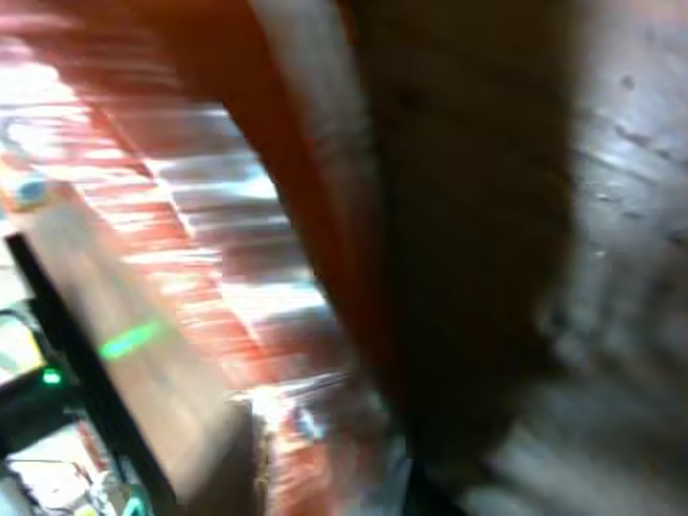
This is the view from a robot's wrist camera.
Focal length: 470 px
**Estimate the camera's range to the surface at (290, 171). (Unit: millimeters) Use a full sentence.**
Measured from the camera, the surface at (290, 171) is 69 mm away.

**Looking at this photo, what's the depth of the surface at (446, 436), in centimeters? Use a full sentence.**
Looking through the camera, the surface at (446, 436) is about 8.1 cm away.

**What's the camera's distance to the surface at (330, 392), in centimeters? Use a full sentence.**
The surface at (330, 392) lies at roughly 7.9 cm from the camera.

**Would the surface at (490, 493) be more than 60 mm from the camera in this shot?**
Yes

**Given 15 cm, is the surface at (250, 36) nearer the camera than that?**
Yes

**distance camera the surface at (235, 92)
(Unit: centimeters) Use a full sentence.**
The surface at (235, 92) has a depth from the camera of 6.5 cm.

